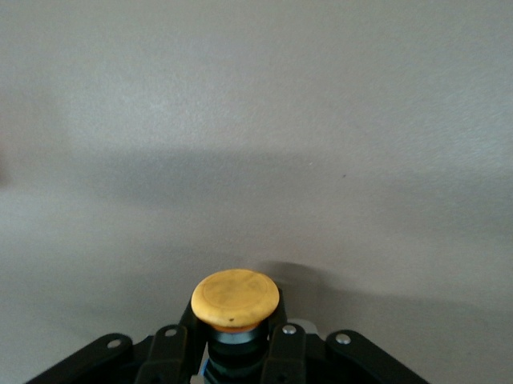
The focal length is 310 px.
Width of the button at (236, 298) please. 3.9 cm
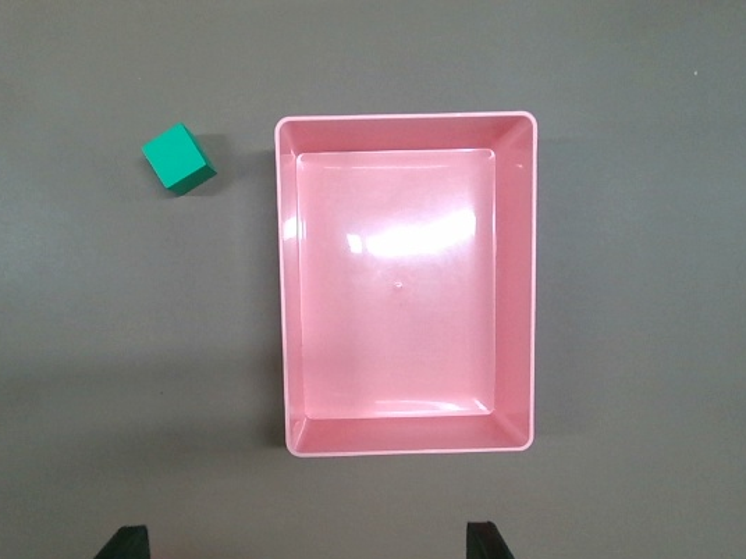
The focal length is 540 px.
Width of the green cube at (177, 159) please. 5.2 cm
